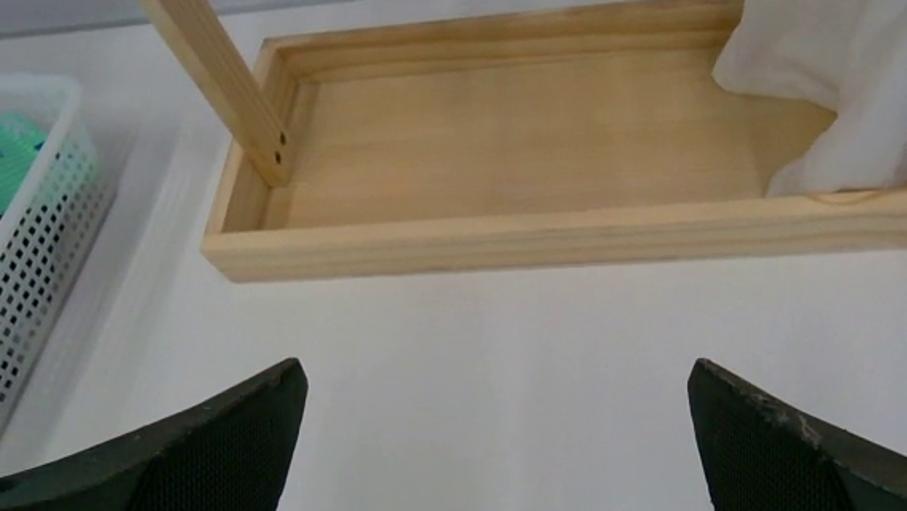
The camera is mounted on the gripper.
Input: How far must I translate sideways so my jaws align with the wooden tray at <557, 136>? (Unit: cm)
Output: right 4.7 centimetres
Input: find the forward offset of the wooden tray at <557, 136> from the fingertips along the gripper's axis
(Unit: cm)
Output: 36.2 centimetres
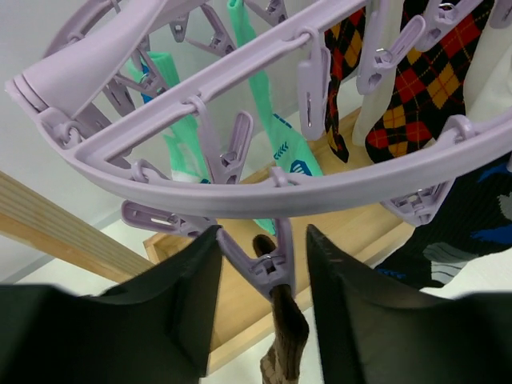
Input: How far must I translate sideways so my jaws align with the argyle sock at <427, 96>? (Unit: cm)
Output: right 19.8 centimetres
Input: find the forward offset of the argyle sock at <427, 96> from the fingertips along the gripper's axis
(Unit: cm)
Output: 24.9 centimetres
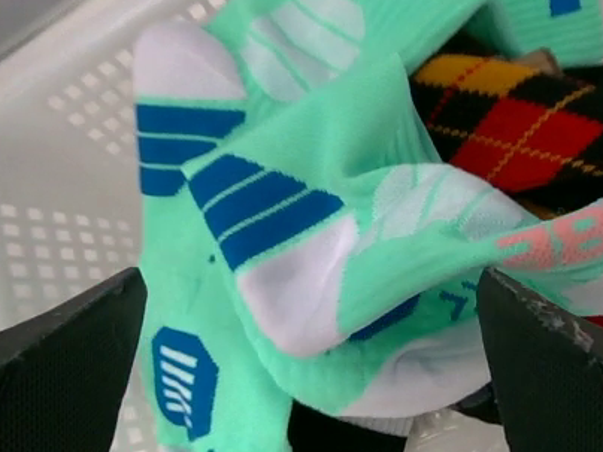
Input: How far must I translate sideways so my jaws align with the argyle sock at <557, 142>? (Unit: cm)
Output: right 8.0 centimetres
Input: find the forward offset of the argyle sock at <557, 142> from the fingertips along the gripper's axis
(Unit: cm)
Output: 5.6 centimetres
